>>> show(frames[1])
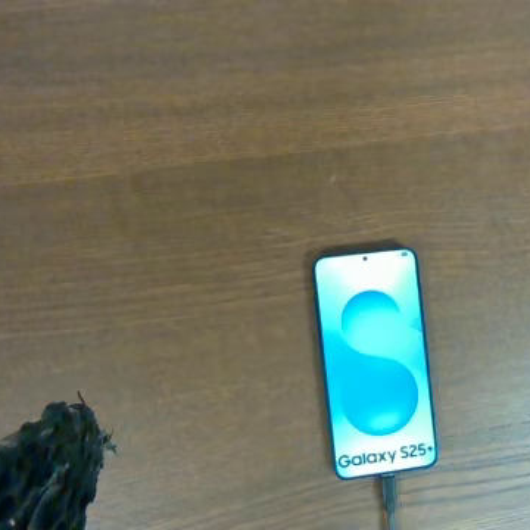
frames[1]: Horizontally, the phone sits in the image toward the right.
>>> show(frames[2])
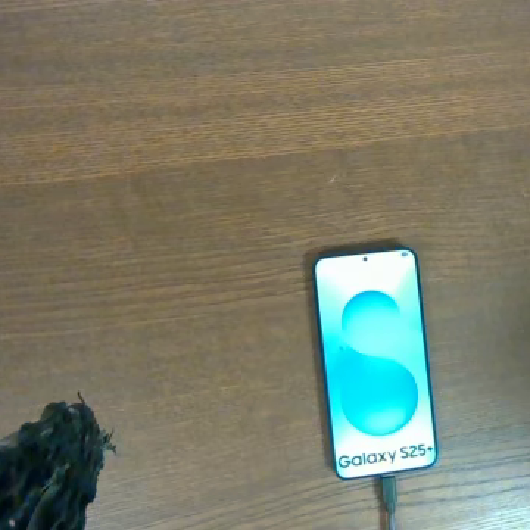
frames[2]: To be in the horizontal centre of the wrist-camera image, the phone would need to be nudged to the left.
